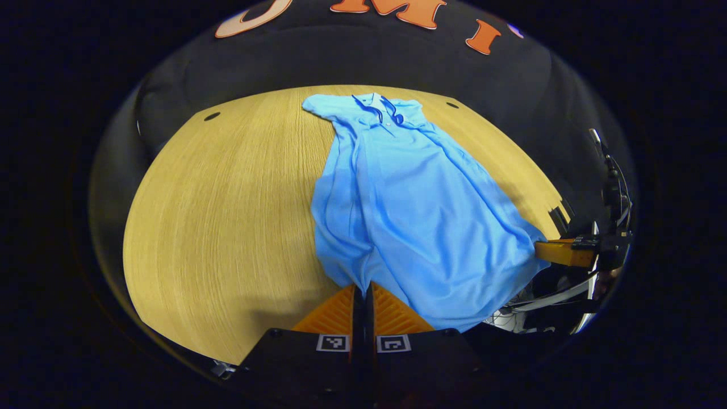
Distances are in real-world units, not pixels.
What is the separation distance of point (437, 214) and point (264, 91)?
0.694 m

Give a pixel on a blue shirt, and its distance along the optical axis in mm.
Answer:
(409,198), 220 mm

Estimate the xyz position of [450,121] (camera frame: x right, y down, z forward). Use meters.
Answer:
(0.253, -0.284, 0.423)

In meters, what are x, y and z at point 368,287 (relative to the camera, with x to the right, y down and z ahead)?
(0.005, 0.074, 0.136)

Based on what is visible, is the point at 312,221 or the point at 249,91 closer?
the point at 312,221

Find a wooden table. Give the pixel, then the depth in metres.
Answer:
(228, 198), 0.194 metres

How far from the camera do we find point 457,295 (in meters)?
0.152

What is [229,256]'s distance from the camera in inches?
6.00

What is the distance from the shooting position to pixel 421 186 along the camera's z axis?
23.4 cm

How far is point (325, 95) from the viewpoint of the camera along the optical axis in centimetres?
34.9

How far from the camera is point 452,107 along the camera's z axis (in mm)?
531

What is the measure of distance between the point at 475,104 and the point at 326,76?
2.263ft

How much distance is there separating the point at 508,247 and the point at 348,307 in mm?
223

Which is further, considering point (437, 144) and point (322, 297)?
point (437, 144)

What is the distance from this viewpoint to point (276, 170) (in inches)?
9.09

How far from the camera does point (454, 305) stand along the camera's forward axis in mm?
146

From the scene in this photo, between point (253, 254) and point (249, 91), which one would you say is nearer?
point (253, 254)

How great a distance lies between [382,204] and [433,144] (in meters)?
0.201

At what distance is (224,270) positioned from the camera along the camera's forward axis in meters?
0.142
